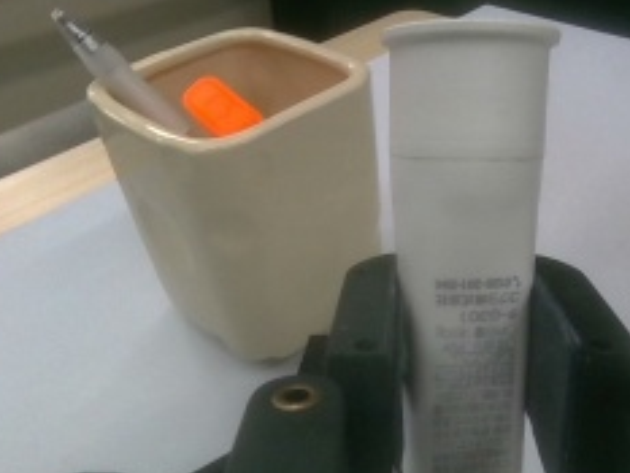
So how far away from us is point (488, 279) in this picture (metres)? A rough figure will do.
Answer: 0.08 metres
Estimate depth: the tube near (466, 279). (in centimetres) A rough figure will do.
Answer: 8 centimetres
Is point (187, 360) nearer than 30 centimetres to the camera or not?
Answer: yes
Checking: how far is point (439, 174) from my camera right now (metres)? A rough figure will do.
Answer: 0.08 metres
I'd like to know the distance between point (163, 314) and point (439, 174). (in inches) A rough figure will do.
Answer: 9 inches
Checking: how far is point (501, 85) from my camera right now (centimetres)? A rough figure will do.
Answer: 8 centimetres
